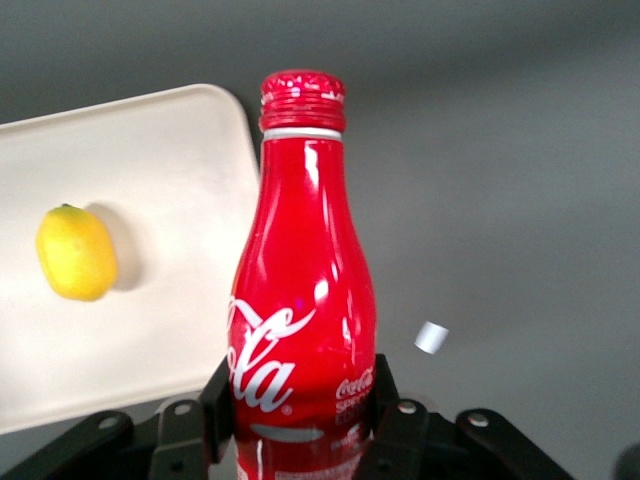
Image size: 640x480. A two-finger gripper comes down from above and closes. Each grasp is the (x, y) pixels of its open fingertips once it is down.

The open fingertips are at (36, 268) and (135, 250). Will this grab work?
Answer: Yes

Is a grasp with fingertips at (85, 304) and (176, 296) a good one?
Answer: No

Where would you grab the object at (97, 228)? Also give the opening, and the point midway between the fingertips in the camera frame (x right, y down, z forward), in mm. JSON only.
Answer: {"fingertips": [[74, 198], [93, 303]], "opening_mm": 90, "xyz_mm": [-202, 10, 320]}

